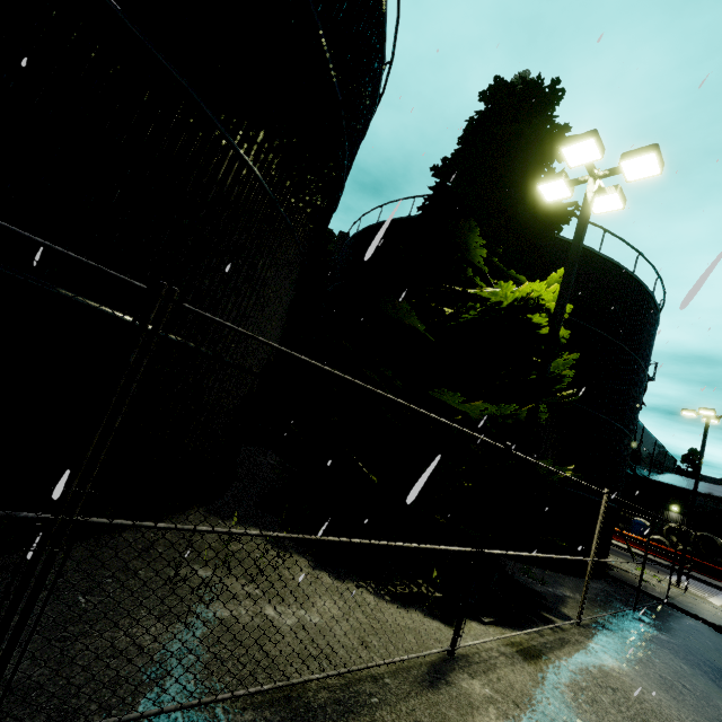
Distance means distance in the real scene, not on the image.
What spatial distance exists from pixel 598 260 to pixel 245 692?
17019 millimetres

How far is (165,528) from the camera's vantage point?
2705 millimetres

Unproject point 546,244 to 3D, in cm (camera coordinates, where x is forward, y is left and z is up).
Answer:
(1434, -737, 464)

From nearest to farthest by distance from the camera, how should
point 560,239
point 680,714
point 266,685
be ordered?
point 266,685
point 680,714
point 560,239

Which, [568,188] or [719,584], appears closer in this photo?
[568,188]

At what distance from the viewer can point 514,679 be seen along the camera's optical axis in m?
5.25

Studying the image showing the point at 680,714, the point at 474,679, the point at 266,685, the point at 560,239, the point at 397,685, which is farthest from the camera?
the point at 560,239

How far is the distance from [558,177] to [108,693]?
11560 mm

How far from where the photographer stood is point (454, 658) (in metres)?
5.18

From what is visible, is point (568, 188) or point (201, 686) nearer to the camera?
point (201, 686)

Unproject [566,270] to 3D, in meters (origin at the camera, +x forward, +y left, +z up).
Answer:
(8.09, -4.61, 2.03)

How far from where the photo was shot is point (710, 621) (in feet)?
43.5

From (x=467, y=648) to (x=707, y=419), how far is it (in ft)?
80.8

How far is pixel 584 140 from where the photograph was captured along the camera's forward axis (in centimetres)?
763

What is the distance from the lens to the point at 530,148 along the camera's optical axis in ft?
34.7

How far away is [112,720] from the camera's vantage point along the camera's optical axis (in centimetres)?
260

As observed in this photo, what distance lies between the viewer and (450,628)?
6.01 meters

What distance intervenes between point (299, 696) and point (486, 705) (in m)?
2.49

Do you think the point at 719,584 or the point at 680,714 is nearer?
the point at 680,714

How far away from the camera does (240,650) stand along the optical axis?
12.7 ft

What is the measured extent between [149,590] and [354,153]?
11.3 m

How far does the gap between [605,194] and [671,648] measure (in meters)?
11.4

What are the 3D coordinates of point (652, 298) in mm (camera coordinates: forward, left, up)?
(16031, -12950, 2780)
